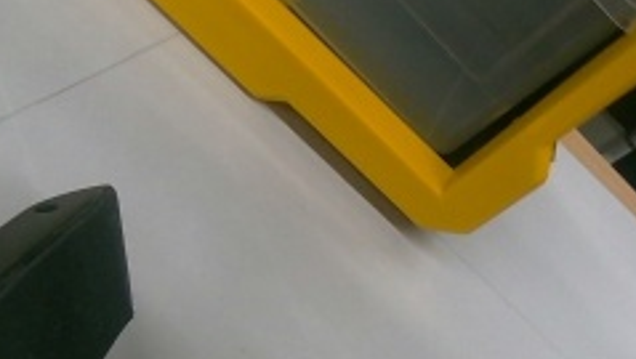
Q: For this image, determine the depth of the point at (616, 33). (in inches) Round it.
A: approx. 6 inches
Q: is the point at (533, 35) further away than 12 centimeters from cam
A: yes
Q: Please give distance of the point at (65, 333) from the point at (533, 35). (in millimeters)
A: approx. 131 millimeters
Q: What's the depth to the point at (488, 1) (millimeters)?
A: approx. 152 millimeters
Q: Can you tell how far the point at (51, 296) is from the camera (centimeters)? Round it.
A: approx. 7 centimeters
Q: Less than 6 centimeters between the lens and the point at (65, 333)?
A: no
